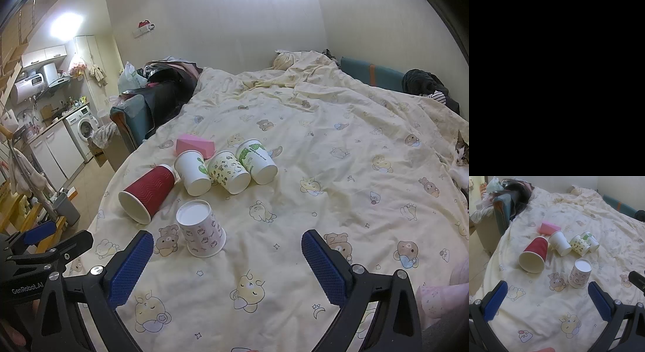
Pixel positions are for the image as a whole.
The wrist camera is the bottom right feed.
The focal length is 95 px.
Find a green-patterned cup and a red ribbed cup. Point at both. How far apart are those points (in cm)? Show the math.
Green-patterned cup: pixel (579, 245), depth: about 35.1 cm
Red ribbed cup: pixel (535, 255), depth: about 26.6 cm
Offset across the image: about 16.4 cm
Depth offset = 35.1 - 26.6 = 8.5 cm
Distance = sqrt(offset across the image^2 + depth offset^2) = sqrt(16.4^2 + 8.5^2) = 18.5 cm
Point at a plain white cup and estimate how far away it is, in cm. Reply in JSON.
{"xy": [560, 243], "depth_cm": 34.7}
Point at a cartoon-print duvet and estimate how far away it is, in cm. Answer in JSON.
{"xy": [600, 220], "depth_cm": 63.3}
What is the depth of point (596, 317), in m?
0.19
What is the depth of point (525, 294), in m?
0.24
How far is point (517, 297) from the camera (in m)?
0.22
